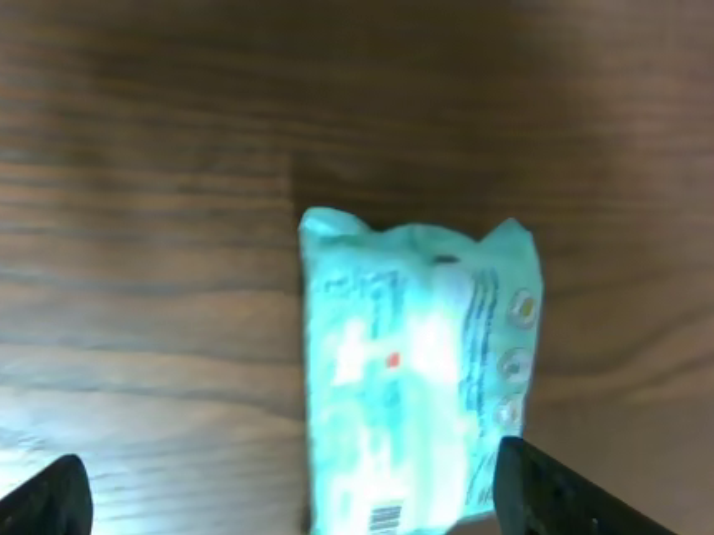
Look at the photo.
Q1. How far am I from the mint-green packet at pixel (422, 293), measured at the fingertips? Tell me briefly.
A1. Approximately 9.1 centimeters.

